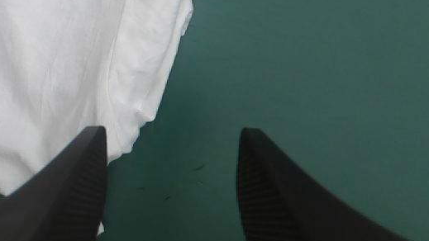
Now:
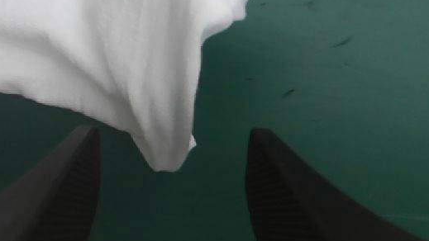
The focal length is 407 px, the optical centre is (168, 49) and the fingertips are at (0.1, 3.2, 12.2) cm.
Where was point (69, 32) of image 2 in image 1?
[33, 153]
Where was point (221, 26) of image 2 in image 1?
[116, 156]
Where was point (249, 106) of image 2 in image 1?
[141, 206]
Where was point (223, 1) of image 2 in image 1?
[116, 143]
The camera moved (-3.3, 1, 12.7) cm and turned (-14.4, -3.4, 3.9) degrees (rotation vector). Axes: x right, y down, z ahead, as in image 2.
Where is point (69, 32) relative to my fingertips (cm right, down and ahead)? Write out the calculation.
Same point in image 1: (33, 153)
Lens distortion: small, but the point shifts too little to triangulate reliably
Depth by eye ~ 17.2 cm
Right of the camera = (x - centre x) * depth / focal length = (69 - 168) * 17.2 / 407 = -4.2 cm
Down from the camera = (y - centre y) * depth / focal length = (32 - 49) * 17.2 / 407 = -0.7 cm
Offset = (right, down, depth) - fingertips = (-4.2, -0.7, 17.2) - (0.1, 3.2, 12.2) = (-4.3, -3.9, 5.0) cm
Between the fingers? no
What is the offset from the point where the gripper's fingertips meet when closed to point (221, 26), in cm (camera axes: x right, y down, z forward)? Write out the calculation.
Same point in image 1: (116, 156)
Lens distortion: small
Without the rotation = (116, 156) rotated by (14.4, 3.4, -3.9) degrees = (146, 53)
Parallax in x = 146 - 221 = -75 px
Pixels from centre = 146 - 168 = -22 px
Depth = (focal length * move right - pixels from centre * move ahead) / parallax = (407 * (-3.3) - (-22) * 12.7) / (-75) = (-1343.1 - (-279.4)) / (-75) = -1063.7 / (-75) = 14.2 cm
Right of the camera = (x - centre x) * depth / focal length = (221 - 168) * 14.2 / 407 = 1.8 cm
Down from the camera = (y - centre y) * depth / focal length = (26 - 49) * 14.2 / 407 = -0.8 cm
Offset = (right, down, depth) - fingertips = (1.8, -0.8, 14.2) - (0.1, 3.2, 12.2) = (1.7, -4.0, 2.0) cm
Between the fingers? no
